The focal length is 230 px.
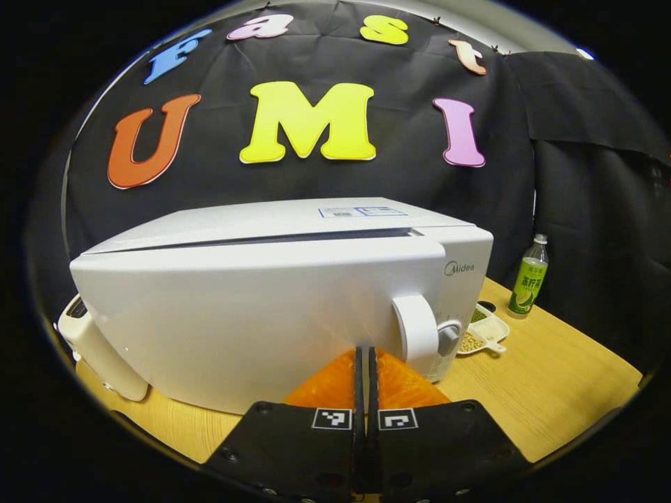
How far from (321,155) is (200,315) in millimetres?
492

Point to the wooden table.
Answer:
(556,392)

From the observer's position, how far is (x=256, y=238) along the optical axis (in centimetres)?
13.8

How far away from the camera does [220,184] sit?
45.3cm

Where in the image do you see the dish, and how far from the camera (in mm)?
(486,328), 313 mm

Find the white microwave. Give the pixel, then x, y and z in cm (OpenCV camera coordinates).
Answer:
[261,308], at (-4.2, 3.5, 11.6)

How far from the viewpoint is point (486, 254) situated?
14.8 centimetres

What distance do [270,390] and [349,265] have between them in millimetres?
136

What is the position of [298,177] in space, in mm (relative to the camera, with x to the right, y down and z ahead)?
(-92, -197, 501)

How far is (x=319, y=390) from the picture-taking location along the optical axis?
8.8cm

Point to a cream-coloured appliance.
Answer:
(94,341)

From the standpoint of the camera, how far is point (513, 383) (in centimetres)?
18.4

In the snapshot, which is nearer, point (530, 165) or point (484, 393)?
point (484, 393)

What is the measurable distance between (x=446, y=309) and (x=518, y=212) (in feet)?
2.338

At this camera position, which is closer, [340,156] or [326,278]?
[326,278]

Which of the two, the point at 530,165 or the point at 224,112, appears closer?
the point at 224,112

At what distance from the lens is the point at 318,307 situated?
0.396ft

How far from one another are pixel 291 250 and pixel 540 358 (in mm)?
428

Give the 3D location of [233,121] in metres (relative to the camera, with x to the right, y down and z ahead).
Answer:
(-0.266, -0.353, 0.413)

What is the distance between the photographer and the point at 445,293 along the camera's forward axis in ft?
0.499

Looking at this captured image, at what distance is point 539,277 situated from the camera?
28.9cm
